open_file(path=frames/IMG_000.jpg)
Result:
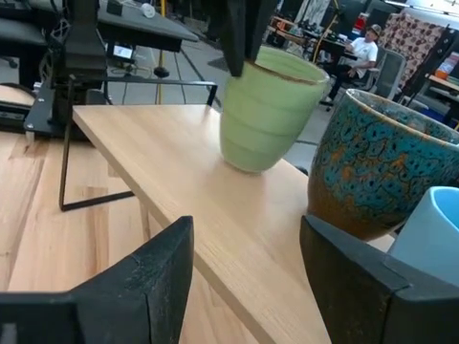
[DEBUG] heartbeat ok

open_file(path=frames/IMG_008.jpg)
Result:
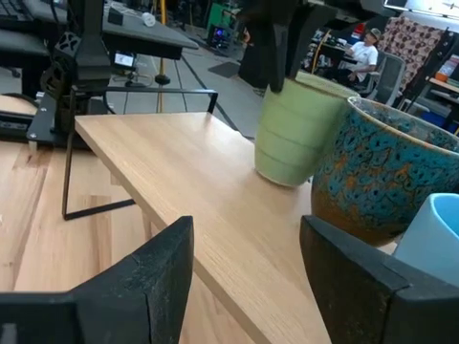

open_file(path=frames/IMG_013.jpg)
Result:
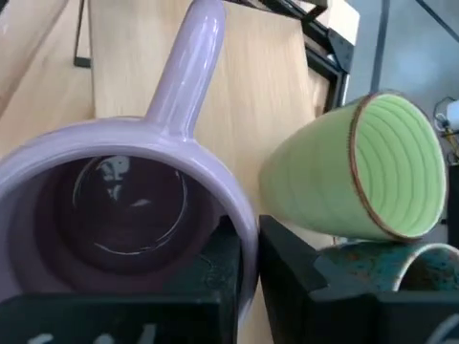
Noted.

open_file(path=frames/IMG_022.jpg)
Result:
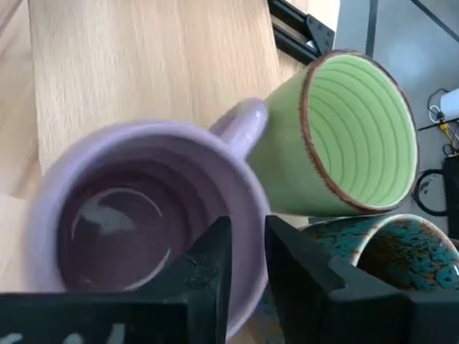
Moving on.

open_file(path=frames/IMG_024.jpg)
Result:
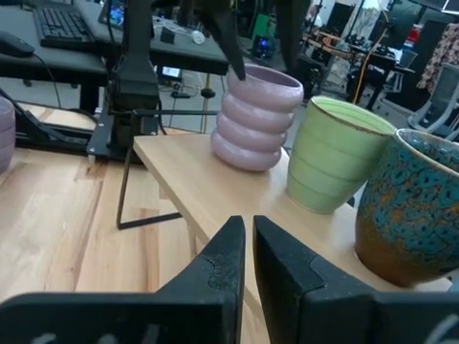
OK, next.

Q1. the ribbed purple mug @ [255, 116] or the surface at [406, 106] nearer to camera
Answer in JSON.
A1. {"answer": "ribbed purple mug @ [255, 116]"}

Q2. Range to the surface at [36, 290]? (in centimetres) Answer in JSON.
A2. {"answer_cm": 32.4}

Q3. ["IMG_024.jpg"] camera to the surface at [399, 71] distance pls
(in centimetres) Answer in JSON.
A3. {"answer_cm": 389.7}

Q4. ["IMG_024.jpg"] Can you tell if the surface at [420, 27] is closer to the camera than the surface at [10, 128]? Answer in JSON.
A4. {"answer": false}

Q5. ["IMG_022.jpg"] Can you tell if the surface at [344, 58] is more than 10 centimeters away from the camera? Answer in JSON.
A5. {"answer": true}

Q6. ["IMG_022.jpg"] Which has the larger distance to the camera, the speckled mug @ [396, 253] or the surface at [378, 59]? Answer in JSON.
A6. {"answer": "surface at [378, 59]"}

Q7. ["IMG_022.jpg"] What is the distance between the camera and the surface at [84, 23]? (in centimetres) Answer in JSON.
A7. {"answer_cm": 20.7}

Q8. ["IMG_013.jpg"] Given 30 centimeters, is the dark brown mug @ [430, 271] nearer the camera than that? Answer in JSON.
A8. {"answer": true}

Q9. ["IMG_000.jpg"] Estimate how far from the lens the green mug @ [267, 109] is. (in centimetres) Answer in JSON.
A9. {"answer_cm": 26.3}

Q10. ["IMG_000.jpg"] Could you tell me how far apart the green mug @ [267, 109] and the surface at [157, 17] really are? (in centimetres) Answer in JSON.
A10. {"answer_cm": 94.1}

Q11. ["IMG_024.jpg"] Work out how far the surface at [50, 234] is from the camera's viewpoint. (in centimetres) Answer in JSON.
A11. {"answer_cm": 39.3}

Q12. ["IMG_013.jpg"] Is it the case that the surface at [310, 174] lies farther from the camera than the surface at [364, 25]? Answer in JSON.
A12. {"answer": false}

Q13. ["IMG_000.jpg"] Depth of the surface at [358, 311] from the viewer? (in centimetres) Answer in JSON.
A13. {"answer_cm": 7.1}

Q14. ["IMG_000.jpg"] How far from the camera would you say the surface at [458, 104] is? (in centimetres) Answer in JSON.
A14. {"answer_cm": 234.4}

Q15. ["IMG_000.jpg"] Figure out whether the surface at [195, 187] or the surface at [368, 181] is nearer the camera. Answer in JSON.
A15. {"answer": "surface at [368, 181]"}

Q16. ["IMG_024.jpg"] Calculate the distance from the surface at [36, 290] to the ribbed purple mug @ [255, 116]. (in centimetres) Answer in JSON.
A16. {"answer_cm": 30.4}

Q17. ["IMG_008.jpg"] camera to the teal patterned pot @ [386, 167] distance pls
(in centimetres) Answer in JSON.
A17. {"answer_cm": 21.3}

